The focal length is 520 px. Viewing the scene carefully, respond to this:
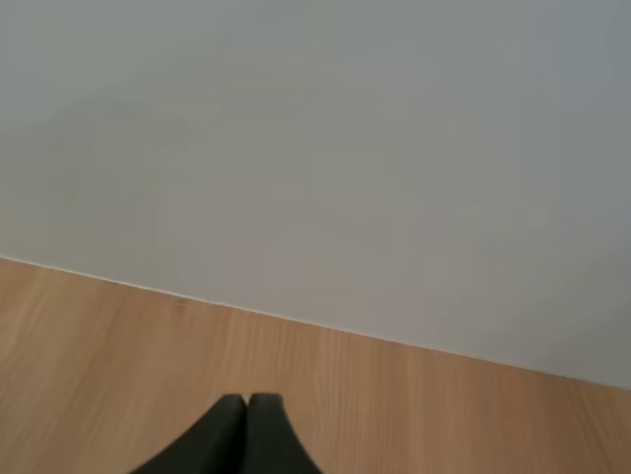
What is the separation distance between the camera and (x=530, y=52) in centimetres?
29.5

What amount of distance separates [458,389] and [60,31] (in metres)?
0.412

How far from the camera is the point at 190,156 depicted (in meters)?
0.368

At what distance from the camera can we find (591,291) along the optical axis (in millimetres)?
413

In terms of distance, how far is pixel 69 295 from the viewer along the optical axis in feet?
1.482

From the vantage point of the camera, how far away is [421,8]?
0.286 m

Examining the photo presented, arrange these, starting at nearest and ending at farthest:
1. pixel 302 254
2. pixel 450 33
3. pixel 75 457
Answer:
pixel 450 33 < pixel 75 457 < pixel 302 254

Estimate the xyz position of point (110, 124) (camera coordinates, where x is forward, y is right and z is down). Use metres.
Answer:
(0.358, -0.141, -0.078)

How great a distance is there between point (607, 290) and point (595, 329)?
0.052 m

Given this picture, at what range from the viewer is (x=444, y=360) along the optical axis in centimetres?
47.9

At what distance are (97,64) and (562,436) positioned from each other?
0.468 metres

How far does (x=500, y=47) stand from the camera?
29.5 cm

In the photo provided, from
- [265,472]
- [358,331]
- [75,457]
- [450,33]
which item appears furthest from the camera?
[358,331]

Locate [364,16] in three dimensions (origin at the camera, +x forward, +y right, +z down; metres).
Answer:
(0.293, 0.027, -0.121)

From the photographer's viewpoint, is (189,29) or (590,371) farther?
(590,371)

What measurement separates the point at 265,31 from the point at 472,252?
0.221m

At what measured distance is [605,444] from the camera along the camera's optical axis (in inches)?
17.45

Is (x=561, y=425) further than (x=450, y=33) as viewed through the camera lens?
Yes

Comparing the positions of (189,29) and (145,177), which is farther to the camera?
(145,177)

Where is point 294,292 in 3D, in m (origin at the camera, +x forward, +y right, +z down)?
(0.454, -0.019, 0.050)

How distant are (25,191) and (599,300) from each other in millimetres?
473

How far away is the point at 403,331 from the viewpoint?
47.3 centimetres

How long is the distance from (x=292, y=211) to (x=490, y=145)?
0.147m
